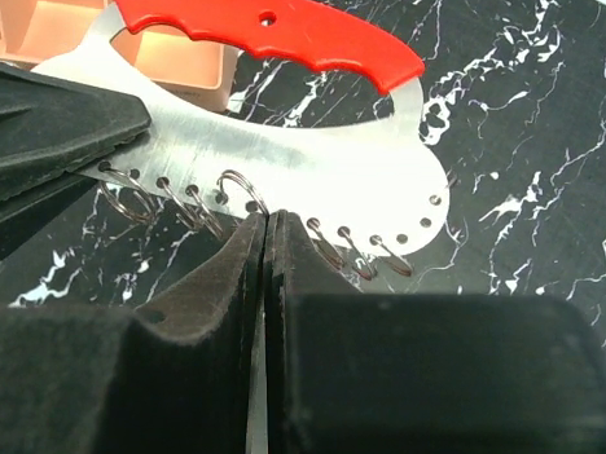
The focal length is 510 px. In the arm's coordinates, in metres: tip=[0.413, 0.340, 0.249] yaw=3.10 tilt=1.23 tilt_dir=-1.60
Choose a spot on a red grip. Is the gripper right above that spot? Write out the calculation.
Red grip: pixel (273, 23)
Going straight down, the gripper lands at: (283, 296)
Error right in the image ≈ 0.001 m
Error up in the image ≈ 0.071 m
Image right, in the arm's axes = (cos(yaw), sin(yaw)) = (cos(3.10), sin(3.10)) = (-0.999, 0.042)
Image up, in the arm's axes = (-sin(yaw), cos(yaw)) = (-0.042, -0.999)
Move = error right × image right + error up × image up = 0.001 × (-0.999, 0.042) + 0.071 × (-0.042, -0.999) = (-0.004, -0.071) m
New position = tip + move = (0.413, 0.340) + (-0.004, -0.071) = (0.409, 0.269) m
Distance to move = √((-0.004)² + (-0.071)²) = 0.071 m
Lined up (within 0.02 m)? 0.071 ≥ 0.02, so no
